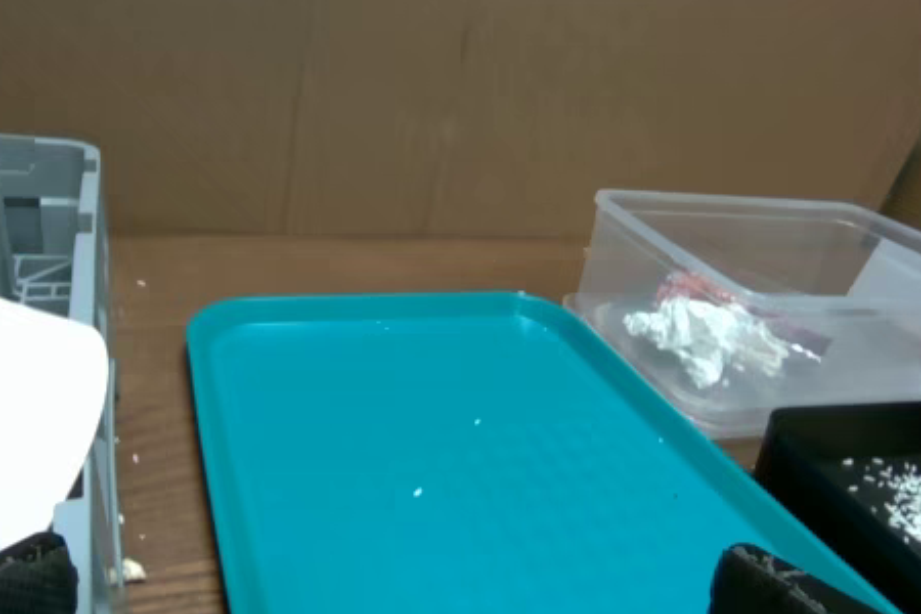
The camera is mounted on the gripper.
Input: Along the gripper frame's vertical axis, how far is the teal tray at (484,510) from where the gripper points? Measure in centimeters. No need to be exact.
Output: 16cm down
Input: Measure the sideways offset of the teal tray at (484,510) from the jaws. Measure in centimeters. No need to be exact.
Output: 5cm right
